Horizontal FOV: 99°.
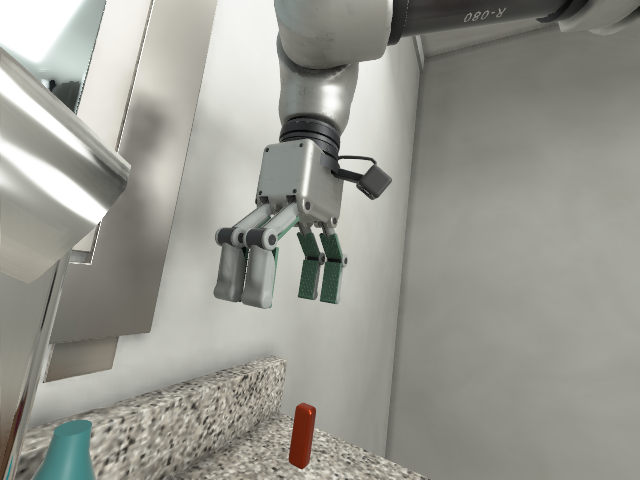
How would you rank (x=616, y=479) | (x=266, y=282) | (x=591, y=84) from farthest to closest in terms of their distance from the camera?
(x=591, y=84) > (x=616, y=479) > (x=266, y=282)

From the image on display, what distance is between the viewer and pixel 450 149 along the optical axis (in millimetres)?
1626

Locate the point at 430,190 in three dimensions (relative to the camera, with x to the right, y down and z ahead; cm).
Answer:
(66.4, -29.7, 163.9)

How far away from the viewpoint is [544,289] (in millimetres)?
1305

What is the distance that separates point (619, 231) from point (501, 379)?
85.5 centimetres

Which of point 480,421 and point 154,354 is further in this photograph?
point 480,421

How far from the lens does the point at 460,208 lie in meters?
1.54

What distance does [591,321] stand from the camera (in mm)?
1209

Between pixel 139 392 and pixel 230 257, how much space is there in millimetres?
275

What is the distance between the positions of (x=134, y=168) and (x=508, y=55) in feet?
6.72

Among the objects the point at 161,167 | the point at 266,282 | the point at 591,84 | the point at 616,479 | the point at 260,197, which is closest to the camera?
the point at 266,282

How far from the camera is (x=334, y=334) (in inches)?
33.34

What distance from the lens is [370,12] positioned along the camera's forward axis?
0.20 meters

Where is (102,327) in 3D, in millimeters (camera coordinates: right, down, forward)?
(-236, 95, 296)

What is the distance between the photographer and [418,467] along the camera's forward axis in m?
1.42

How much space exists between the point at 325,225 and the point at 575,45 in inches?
79.13

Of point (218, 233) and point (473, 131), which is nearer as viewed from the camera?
point (218, 233)

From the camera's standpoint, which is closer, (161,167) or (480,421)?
(161,167)

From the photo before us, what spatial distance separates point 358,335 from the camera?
1036 millimetres

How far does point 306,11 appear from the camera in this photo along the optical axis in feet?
0.66

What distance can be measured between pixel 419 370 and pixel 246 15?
1649 mm

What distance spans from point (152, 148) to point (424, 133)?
5.660ft

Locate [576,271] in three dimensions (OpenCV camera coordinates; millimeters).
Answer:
(1187, 146, 1263)
